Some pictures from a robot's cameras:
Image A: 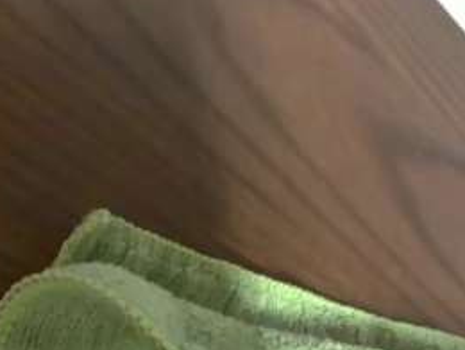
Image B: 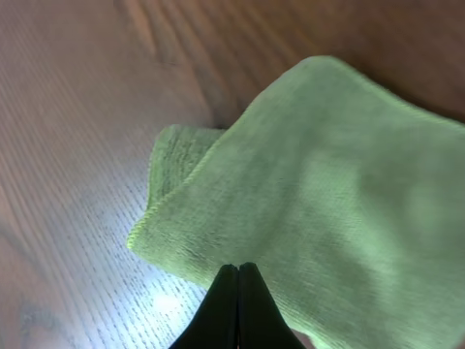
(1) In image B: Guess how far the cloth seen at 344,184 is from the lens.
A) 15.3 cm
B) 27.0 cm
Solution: A
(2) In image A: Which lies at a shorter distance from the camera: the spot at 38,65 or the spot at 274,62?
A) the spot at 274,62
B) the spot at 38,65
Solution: B
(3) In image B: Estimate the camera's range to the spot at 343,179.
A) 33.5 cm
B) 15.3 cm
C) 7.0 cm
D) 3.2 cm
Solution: B
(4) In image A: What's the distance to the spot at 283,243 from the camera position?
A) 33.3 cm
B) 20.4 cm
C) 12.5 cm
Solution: B
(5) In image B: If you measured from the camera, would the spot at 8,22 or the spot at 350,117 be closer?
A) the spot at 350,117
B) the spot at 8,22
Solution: A
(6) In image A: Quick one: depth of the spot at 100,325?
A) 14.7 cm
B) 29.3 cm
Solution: A
